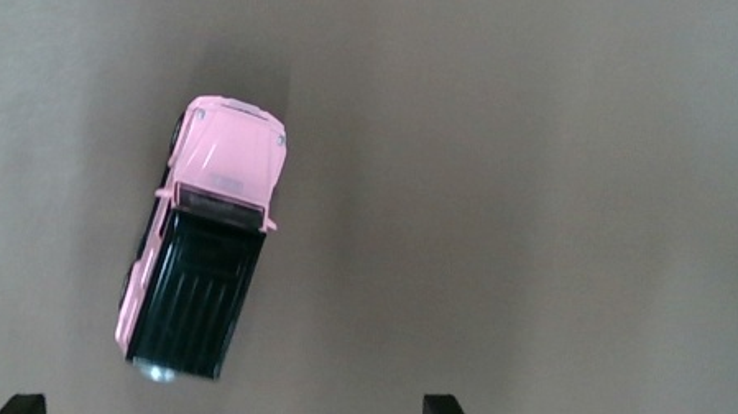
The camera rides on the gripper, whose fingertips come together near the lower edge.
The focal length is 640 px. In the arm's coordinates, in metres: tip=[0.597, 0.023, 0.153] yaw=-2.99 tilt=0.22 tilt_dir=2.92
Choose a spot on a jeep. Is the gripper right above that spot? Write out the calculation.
Jeep: at (202, 263)
Going straight down, the gripper lands at: (197, 267)
Gap right in the image ≈ 0.002 m
Gap up in the image ≈ 0.002 m
Image right, in the arm's axes = (cos(yaw), sin(yaw)) = (cos(-2.99), sin(-2.99)) = (-0.989, -0.151)
Image up, in the arm's axes = (-sin(yaw), cos(yaw)) = (0.151, -0.989)
Move = gap right * image right + gap up * image up = 0.002 * (-0.989, -0.151) + 0.002 * (0.151, -0.989) = (-0.002, -0.002) m
New position = tip + move = (0.597, 0.023) + (-0.002, -0.002) = (0.595, 0.021) m
Length of the move = sqrt((-0.002)^2 + (-0.002)^2) = 0.003 m
Lined up (within 0.02 m)? 0.003 < 0.02, so yes
